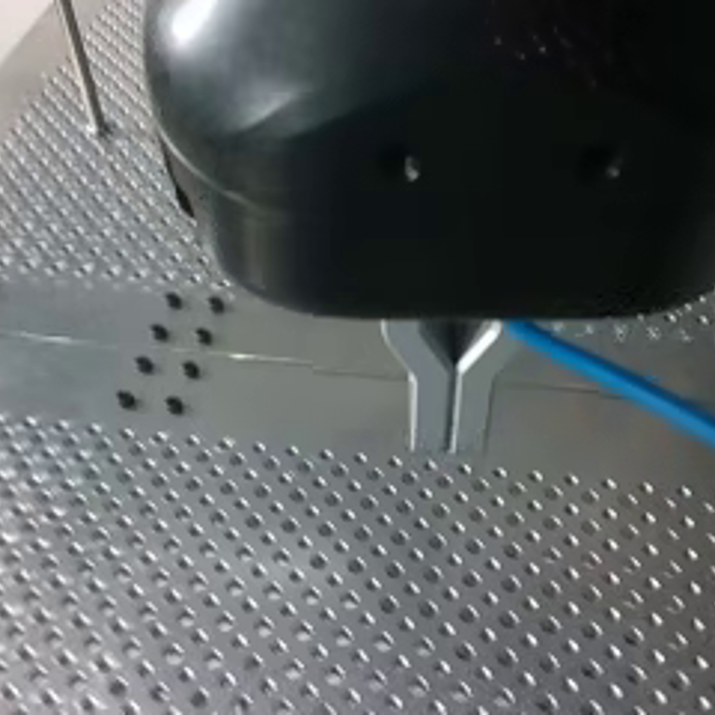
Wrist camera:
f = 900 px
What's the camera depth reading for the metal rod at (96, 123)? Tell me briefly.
Depth: 29.3 inches.

